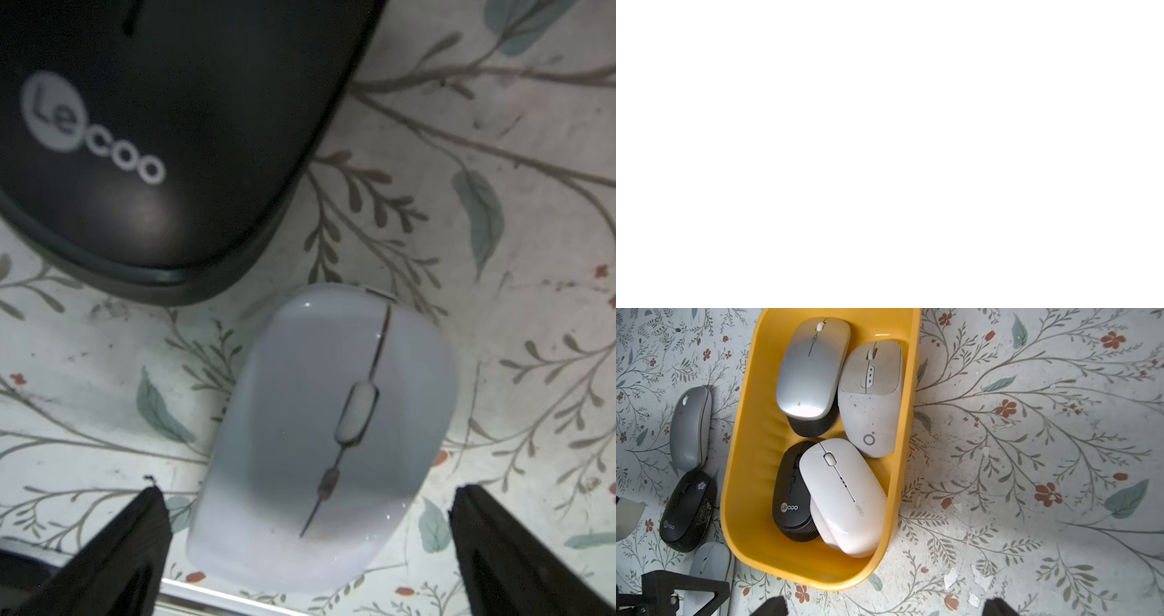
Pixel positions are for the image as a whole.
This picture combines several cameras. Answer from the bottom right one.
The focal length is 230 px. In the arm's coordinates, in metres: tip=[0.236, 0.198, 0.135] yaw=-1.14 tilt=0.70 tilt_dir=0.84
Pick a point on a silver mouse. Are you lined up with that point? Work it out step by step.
Silver mouse: at (813, 370)
Going straight down, the gripper lands at: (933, 560)
Gap right in the picture ≈ -0.097 m
Gap up in the picture ≈ 0.160 m
Picture right, in the arm's axes = (cos(yaw), sin(yaw)) = (cos(-1.14), sin(-1.14)) = (0.418, -0.909)
Picture up, in the arm's axes = (-sin(yaw), cos(yaw)) = (0.909, 0.418)
Move = gap right × picture right + gap up × picture up = -0.097 × (0.418, -0.909) + 0.160 × (0.909, 0.418) = (0.105, 0.155) m
Target = tip + move = (0.236, 0.198) + (0.105, 0.155) = (0.341, 0.353) m
Length of the move = √(0.105² + 0.155²) = 0.187 m
Lined up (within 0.02 m)? 0.187 ≥ 0.02, so no
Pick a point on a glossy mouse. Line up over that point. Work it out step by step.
Glossy mouse: at (842, 496)
Going straight down, the gripper lands at: (933, 560)
Gap right in the picture ≈ -0.068 m
Gap up in the picture ≈ 0.051 m
Picture right, in the arm's axes = (cos(yaw), sin(yaw)) = (cos(-1.14), sin(-1.14)) = (0.418, -0.909)
Picture up, in the arm's axes = (-sin(yaw), cos(yaw)) = (0.909, 0.418)
Move = gap right × picture right + gap up × picture up = -0.068 × (0.418, -0.909) + 0.051 × (0.909, 0.418) = (0.018, 0.083) m
Target = tip + move = (0.236, 0.198) + (0.018, 0.083) = (0.254, 0.281) m
Length of the move = √(0.018² + 0.083²) = 0.085 m
Lined up to begin with (within 0.02 m)? 0.085 ≥ 0.02, so no
